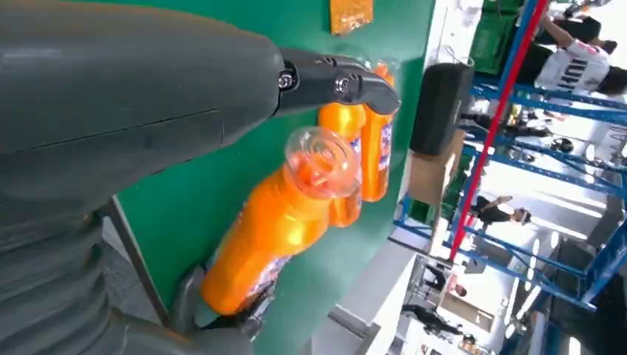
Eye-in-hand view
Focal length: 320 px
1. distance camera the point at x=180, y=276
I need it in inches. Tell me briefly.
Roughly 13.8 in from the viewpoint.
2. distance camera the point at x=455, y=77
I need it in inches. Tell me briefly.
Roughly 31.6 in from the viewpoint.
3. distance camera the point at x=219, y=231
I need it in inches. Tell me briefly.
Roughly 15.0 in from the viewpoint.
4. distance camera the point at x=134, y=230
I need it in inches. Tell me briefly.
Roughly 11.4 in from the viewpoint.
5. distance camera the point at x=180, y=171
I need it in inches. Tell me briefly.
Roughly 12.5 in from the viewpoint.
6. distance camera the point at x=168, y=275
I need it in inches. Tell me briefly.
Roughly 13.2 in from the viewpoint.
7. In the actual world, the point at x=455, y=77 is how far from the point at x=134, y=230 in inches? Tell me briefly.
My estimate is 31.1 in.
